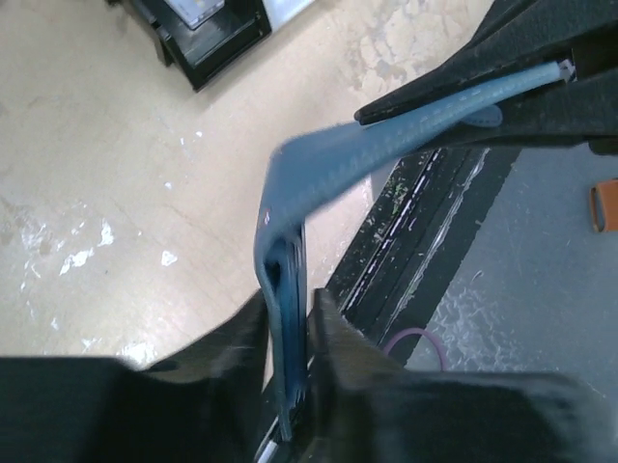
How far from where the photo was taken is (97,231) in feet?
1.36

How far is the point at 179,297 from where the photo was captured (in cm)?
43.3

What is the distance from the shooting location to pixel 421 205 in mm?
513

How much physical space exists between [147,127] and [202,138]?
2.45 inches

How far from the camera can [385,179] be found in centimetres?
50.6

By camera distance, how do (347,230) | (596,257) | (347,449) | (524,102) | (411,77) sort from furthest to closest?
(596,257) → (411,77) → (347,230) → (524,102) → (347,449)

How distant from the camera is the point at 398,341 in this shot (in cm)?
49.0

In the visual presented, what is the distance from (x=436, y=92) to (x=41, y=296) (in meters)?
0.45

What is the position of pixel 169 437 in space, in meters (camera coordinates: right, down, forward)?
(-0.017, 0.024, 0.044)

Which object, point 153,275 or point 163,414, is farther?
point 153,275

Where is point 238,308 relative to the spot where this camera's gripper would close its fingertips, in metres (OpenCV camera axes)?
(-0.081, 0.063, 0.301)

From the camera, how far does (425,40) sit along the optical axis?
1.735 feet

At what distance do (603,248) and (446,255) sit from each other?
0.28 m

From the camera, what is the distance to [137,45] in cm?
43.2

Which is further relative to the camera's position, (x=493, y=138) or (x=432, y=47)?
(x=432, y=47)

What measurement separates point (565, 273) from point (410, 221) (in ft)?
0.88

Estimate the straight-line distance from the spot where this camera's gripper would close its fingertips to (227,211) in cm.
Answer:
32.1

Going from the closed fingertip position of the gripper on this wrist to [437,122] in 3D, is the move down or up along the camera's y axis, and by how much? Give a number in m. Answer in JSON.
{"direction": "up", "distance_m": 0.054}

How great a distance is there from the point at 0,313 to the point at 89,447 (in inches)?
18.85

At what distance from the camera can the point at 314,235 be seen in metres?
0.48

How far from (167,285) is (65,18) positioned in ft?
1.05

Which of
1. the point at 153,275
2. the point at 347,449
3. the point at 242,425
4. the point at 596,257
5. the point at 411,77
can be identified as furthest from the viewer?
the point at 596,257

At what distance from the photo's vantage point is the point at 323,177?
0.10 meters

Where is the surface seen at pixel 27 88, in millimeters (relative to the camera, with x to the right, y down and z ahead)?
(-311, -159, 403)

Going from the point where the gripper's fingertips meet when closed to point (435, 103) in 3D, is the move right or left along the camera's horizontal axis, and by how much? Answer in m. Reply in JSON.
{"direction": "right", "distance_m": 0.041}

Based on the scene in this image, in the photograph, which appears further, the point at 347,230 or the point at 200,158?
the point at 347,230

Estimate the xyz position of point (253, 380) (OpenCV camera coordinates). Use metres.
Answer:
(-0.014, 0.033, 0.084)
